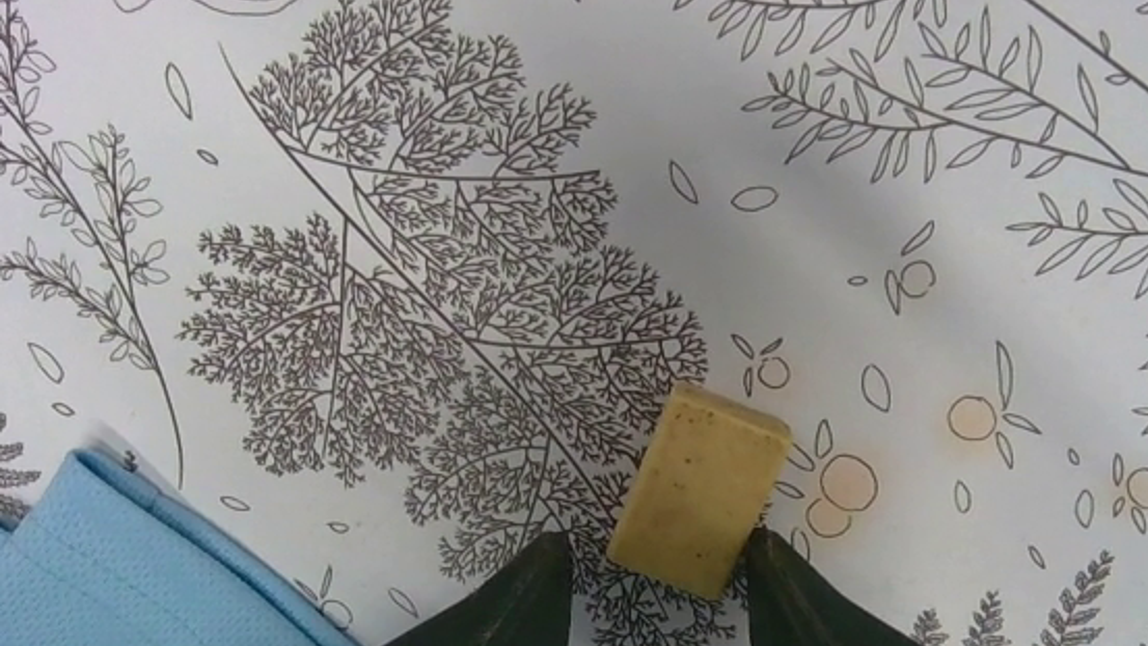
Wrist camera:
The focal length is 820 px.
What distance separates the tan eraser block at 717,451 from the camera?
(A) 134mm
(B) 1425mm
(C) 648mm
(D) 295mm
A
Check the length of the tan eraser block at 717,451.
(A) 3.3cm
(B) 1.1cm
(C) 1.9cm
A
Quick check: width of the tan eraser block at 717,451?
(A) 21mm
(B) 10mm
A
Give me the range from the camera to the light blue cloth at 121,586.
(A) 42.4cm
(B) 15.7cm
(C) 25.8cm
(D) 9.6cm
B
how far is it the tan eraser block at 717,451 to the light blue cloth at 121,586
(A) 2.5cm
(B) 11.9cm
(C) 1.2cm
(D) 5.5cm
B
